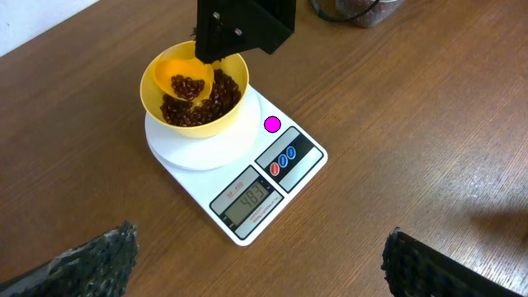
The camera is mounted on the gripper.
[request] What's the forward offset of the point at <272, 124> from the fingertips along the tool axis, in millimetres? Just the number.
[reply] 248
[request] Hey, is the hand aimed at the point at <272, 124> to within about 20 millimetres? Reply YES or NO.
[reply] NO
